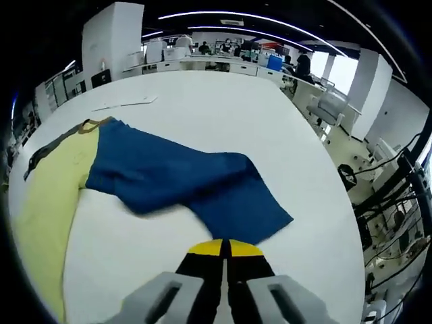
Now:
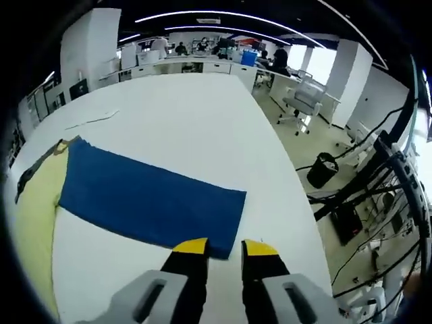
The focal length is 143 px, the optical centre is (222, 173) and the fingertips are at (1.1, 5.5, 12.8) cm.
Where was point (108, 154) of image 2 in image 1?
[148, 136]
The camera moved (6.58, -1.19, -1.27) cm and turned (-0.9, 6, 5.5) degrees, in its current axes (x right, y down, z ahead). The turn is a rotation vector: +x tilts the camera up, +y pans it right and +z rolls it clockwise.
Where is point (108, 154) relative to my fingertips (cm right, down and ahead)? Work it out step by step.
In image 1: (148, 136)
Lens distortion: too large to triangulate
Estimated depth ~ 21.2 cm
Right of the camera ~ -22.3 cm
Down from the camera ~ -3.7 cm
From the fingertips = (right, down, depth) - fingertips = (-22.3, -3.7, 21.2) - (1.1, 5.5, 12.8) = (-23.4, -9.2, 8.4) cm
Would the fingertips close on that exact spot? no
